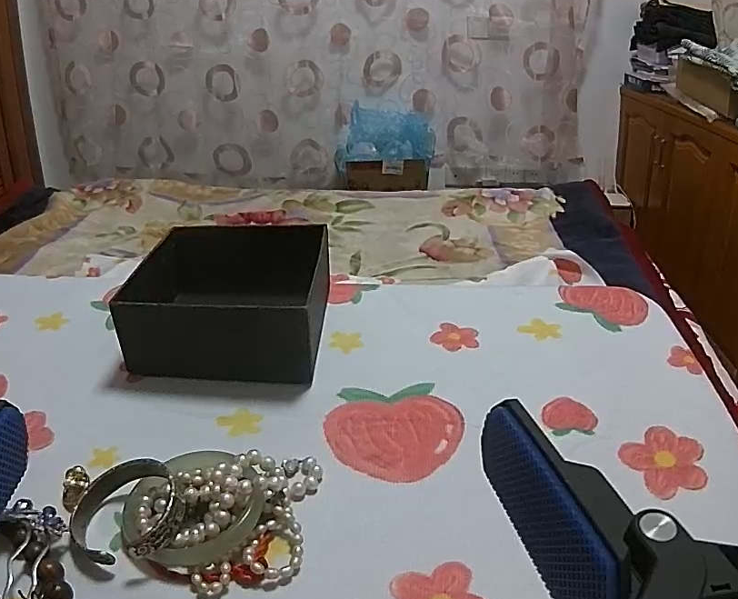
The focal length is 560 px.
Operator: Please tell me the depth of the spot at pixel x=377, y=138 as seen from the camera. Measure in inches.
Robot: About 82.6 inches
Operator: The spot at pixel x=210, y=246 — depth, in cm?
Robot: About 43.6 centimetres
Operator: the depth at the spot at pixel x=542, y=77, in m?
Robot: About 2.006 metres
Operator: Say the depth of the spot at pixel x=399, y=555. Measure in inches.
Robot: About 9.5 inches
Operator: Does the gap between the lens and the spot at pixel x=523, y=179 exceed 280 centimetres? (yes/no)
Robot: No
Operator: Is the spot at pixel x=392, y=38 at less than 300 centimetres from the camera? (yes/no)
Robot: Yes
